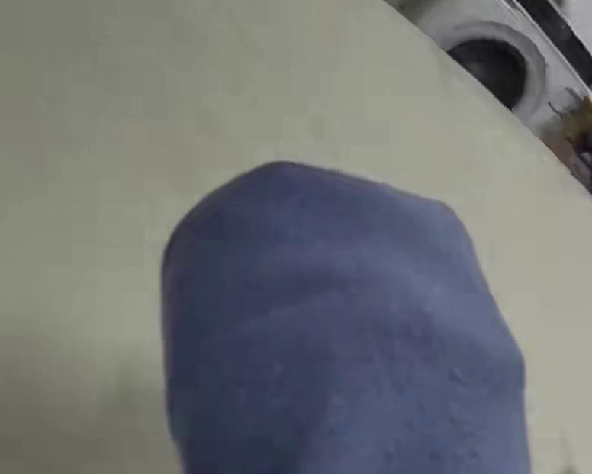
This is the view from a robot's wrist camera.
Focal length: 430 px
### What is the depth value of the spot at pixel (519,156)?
814 millimeters

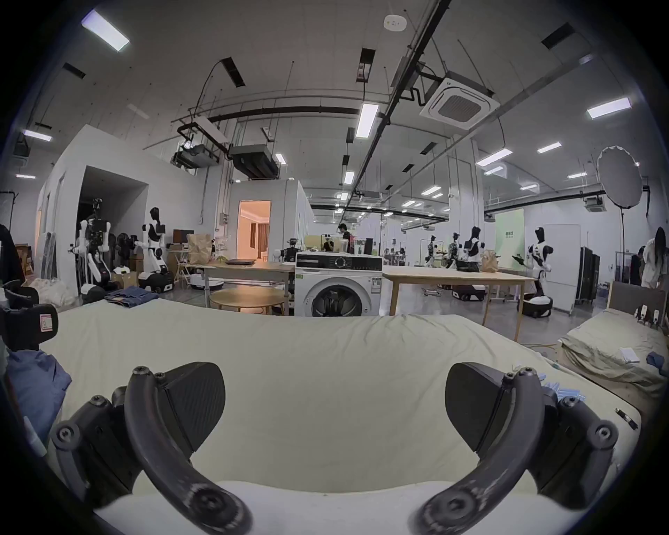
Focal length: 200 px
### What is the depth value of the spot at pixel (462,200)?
5361 millimeters

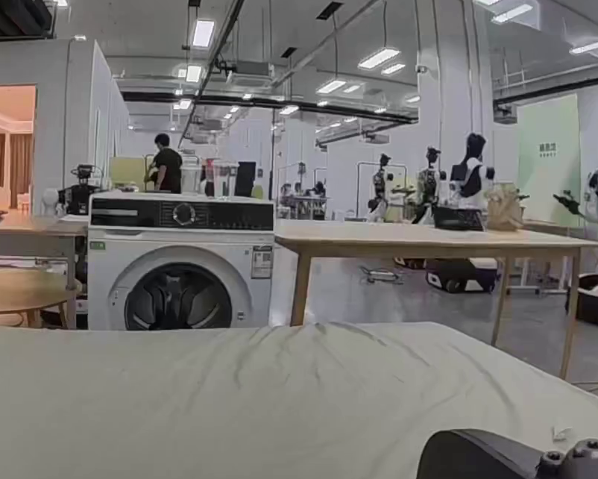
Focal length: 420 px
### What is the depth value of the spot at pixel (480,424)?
560 millimeters

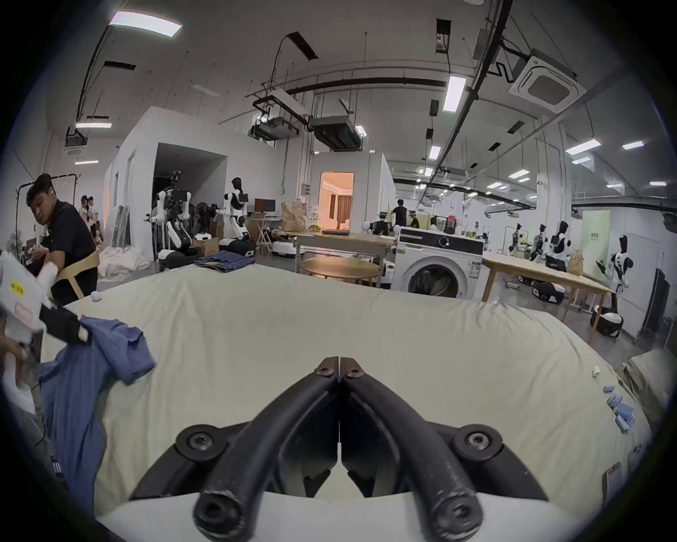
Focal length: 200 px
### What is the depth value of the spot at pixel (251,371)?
330 millimeters

